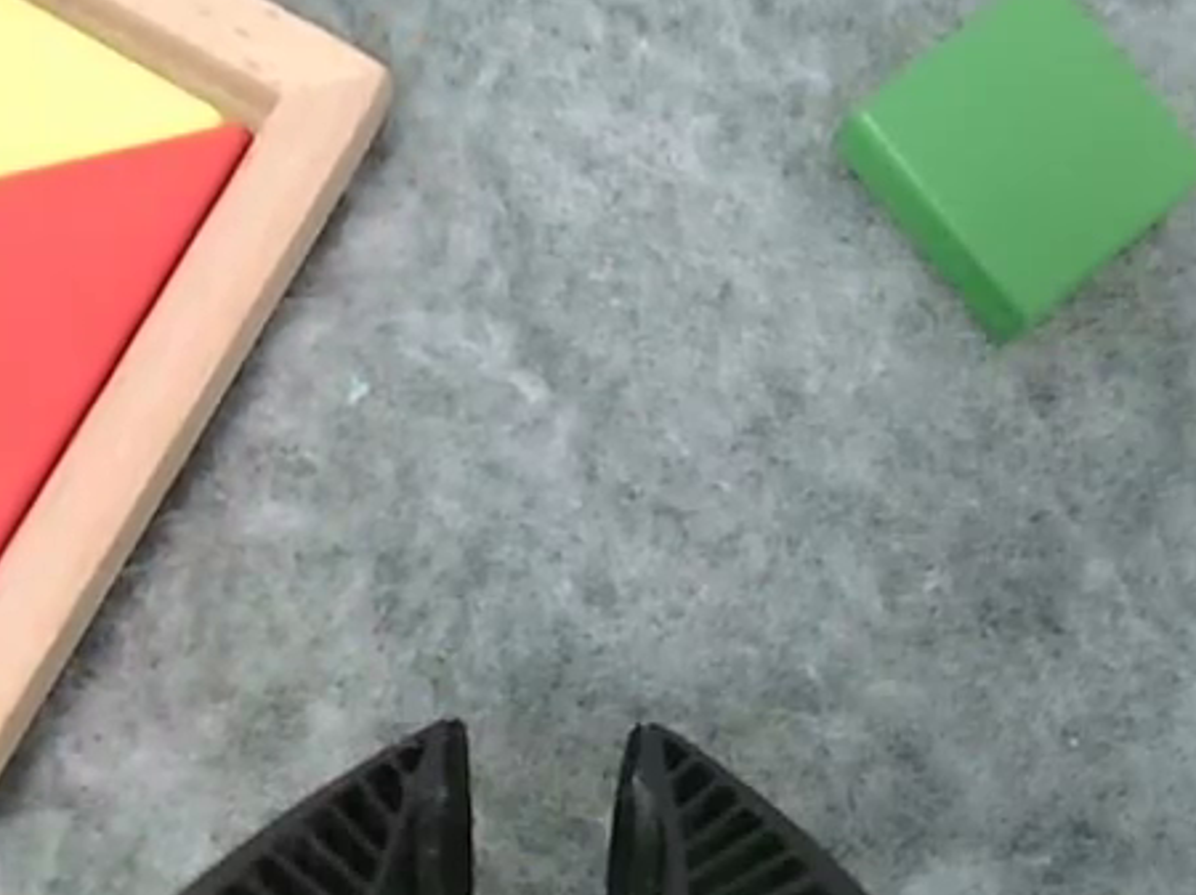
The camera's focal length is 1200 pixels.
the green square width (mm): 37
